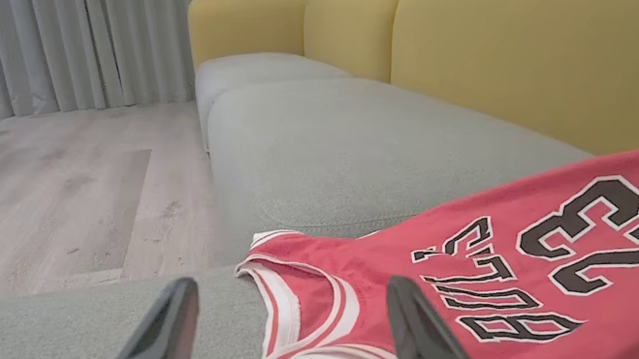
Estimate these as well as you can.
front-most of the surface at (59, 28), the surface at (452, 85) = the surface at (452, 85)
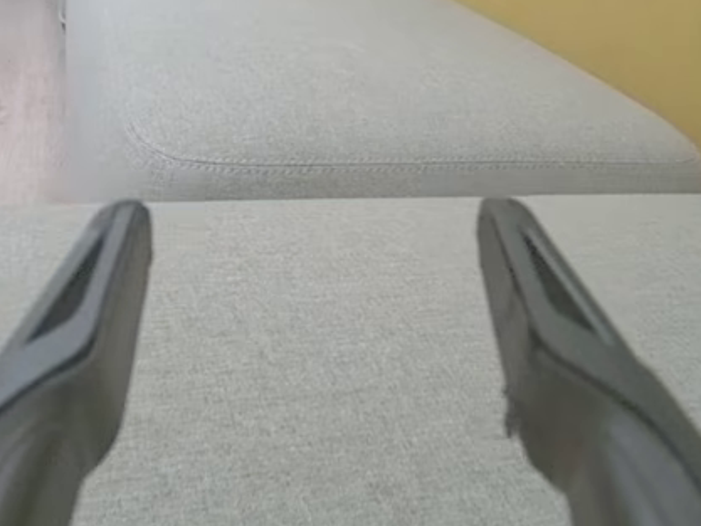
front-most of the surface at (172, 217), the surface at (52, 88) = the surface at (172, 217)
